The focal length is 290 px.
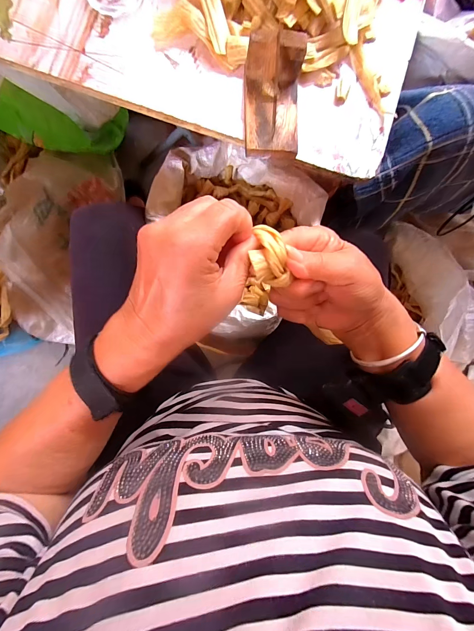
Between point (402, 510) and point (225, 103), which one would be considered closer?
point (402, 510)

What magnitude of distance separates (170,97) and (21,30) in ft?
0.60

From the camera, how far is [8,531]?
7.37 inches

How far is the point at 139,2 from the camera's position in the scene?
343 mm

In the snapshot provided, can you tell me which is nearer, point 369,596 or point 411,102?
point 369,596

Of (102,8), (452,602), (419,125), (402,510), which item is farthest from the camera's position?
(419,125)

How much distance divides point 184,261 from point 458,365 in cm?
71.8

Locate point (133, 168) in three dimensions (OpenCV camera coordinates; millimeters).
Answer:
(-301, -426, 825)

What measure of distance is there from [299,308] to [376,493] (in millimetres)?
138

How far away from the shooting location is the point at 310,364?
0.42 meters

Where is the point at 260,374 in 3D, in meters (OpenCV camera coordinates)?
(0.037, 0.092, 0.444)

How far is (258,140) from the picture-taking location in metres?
0.33

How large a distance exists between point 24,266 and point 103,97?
401mm

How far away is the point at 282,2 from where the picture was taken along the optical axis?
1.099 feet

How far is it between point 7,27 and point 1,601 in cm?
53.1

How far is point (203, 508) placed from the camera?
172mm

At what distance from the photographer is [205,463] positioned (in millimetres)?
197

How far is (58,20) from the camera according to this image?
0.33 m

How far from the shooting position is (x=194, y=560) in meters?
0.15

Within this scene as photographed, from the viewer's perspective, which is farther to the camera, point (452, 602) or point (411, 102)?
point (411, 102)

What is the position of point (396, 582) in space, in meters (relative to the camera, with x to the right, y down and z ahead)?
(0.082, 0.137, 0.146)

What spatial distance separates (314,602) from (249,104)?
42.8 cm

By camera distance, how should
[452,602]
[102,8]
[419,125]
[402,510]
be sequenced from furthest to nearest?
[419,125] > [102,8] > [402,510] > [452,602]
